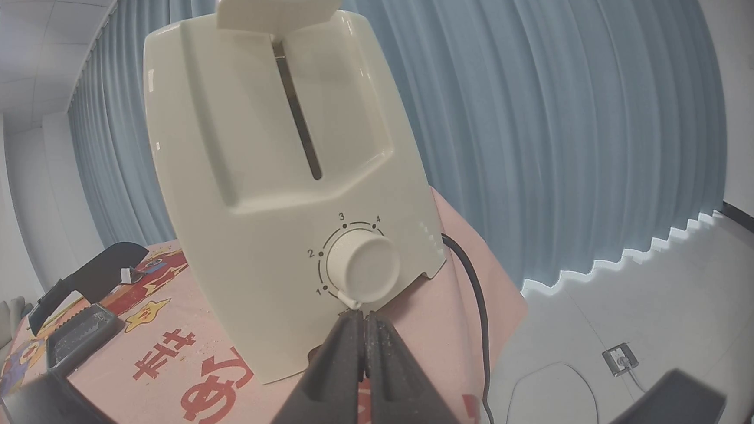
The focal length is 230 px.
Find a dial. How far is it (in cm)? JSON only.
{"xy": [362, 268], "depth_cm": 8.4}
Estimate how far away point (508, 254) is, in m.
0.89
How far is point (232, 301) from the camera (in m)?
0.07
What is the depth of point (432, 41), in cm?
69.1
